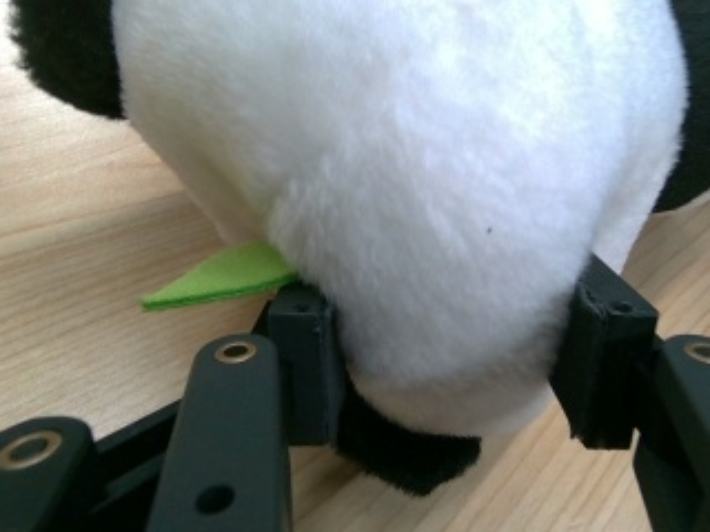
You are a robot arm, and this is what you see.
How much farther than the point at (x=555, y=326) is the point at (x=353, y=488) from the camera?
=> 1.7 in
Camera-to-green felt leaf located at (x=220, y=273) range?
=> 3.4 in
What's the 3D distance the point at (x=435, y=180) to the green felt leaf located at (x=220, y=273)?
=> 1.6 in
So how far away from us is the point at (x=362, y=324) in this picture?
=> 3.1 in
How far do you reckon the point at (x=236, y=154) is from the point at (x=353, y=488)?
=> 3.4 in
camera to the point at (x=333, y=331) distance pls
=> 3.2 in
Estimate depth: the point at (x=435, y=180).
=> 3.0 in
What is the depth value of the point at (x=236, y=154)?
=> 3.3 in
